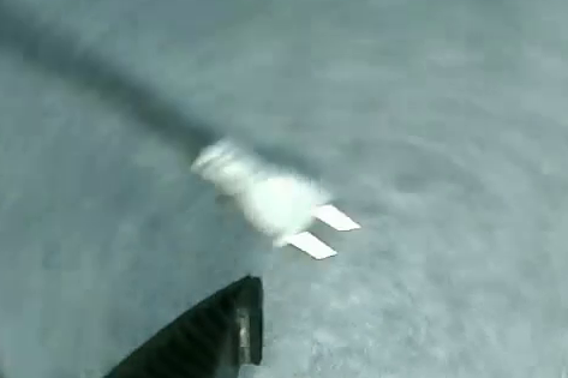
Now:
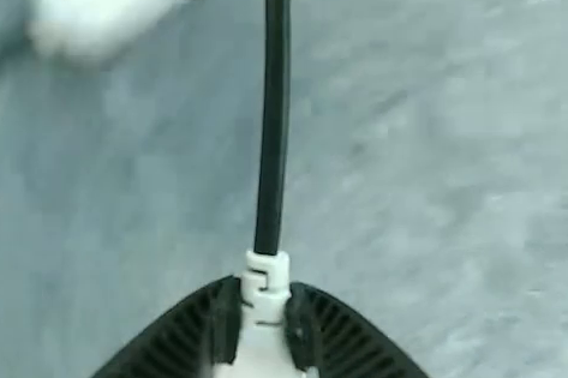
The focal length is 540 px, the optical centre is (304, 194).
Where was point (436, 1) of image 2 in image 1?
out of view
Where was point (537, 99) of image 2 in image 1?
out of view
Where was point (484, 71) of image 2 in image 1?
out of view
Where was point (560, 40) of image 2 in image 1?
out of view
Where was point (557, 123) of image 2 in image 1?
out of view
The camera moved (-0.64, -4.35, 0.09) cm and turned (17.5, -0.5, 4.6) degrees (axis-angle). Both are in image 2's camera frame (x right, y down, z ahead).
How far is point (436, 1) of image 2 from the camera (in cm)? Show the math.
In image 1: out of view, so can't triangulate
Estimated depth ≈ 17.2 cm
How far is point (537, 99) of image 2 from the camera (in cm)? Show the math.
In image 1: out of view, so can't triangulate
Estimated depth ≈ 17.5 cm
